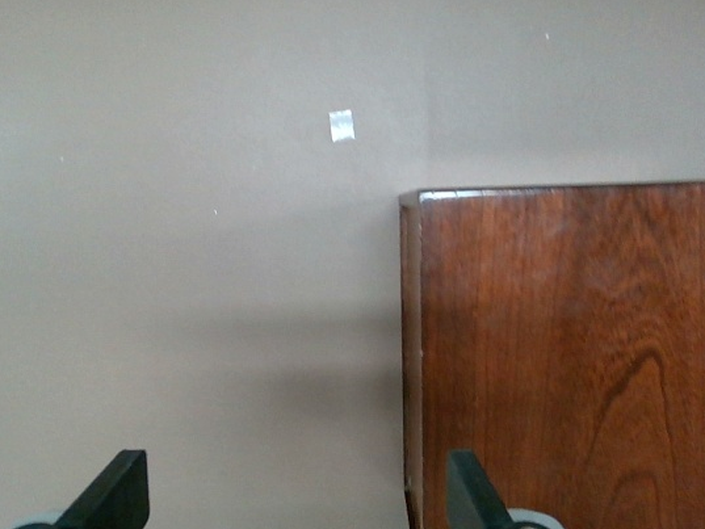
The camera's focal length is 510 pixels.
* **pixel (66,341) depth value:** 57 centimeters
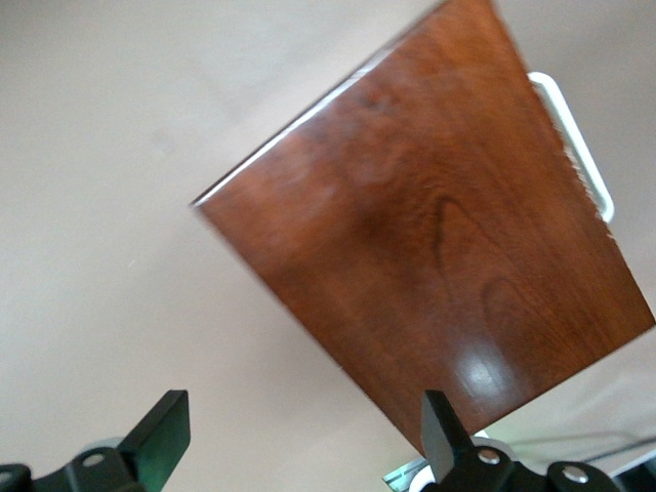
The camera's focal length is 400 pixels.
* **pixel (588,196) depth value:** 32 centimeters
